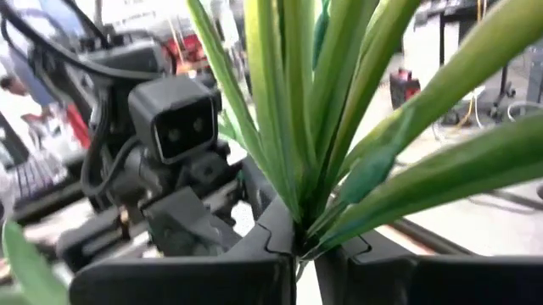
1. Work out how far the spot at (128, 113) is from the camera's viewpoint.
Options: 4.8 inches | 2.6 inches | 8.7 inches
8.7 inches
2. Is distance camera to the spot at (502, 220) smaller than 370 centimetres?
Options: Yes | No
Yes
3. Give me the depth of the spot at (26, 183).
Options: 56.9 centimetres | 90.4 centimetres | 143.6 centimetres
90.4 centimetres
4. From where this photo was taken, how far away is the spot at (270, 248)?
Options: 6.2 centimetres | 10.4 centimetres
6.2 centimetres
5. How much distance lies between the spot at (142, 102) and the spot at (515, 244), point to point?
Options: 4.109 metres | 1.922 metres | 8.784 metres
1.922 metres
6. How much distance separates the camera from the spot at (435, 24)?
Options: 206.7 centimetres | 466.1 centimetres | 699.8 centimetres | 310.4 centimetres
310.4 centimetres
